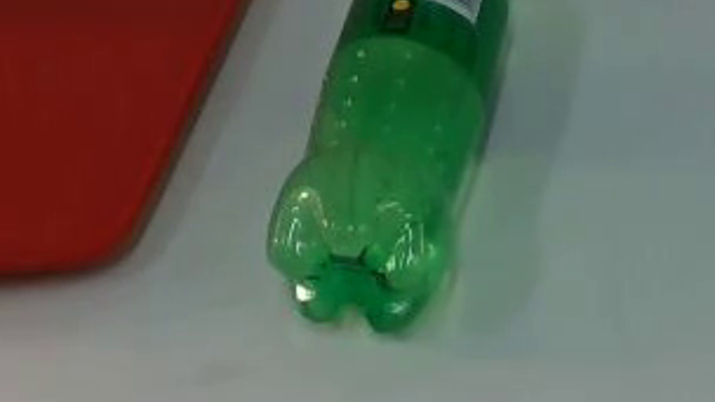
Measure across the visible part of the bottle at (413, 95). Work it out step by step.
Real size ≈ 6.1 cm
Endpoints: (328, 73), (488, 115)
Size in the image = sqrt((488 - 328)^2 + (115 - 73)^2) = 165 px
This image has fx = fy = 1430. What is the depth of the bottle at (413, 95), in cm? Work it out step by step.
Depth = focal length * real size / size in the image = 1430 * 6.1 / 165 = 52.9 cm
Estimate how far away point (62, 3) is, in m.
0.635
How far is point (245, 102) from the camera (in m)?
0.593
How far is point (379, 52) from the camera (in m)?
0.521
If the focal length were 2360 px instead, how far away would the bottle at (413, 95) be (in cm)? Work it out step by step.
Depth = focal length * real size / size in the image = 2360 * 6.1 / 165 = 87.2 cm
